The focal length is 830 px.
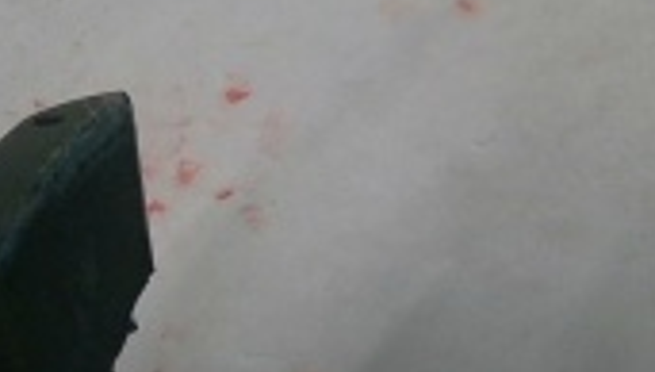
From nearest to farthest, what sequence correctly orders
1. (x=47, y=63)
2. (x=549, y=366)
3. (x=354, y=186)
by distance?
(x=549, y=366) < (x=354, y=186) < (x=47, y=63)

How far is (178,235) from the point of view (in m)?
0.14

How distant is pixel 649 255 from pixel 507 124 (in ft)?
0.10

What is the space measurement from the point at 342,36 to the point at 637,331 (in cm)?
7.6

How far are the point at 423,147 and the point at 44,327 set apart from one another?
7.4cm

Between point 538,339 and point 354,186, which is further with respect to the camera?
point 354,186

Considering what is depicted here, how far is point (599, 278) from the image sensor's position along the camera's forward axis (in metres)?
0.12

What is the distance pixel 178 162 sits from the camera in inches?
5.99

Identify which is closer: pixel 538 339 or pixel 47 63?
pixel 538 339

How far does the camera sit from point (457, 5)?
15.2 centimetres

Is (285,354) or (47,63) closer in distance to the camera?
(285,354)

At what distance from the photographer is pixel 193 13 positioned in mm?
170

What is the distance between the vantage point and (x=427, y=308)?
4.93 inches

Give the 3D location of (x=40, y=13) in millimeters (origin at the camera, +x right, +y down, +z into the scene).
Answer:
(-61, -37, 183)

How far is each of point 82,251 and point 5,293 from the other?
0.64 inches

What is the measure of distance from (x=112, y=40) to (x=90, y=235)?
0.09 meters

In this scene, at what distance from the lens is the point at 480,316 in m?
0.12

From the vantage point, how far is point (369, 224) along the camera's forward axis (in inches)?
5.32

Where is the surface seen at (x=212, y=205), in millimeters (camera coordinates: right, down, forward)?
(-19, 3, 146)

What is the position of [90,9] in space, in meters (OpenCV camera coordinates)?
(-0.049, -0.037, 0.179)

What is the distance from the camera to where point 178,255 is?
143 millimetres

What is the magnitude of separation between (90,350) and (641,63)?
0.10m

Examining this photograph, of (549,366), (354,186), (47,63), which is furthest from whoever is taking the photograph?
(47,63)
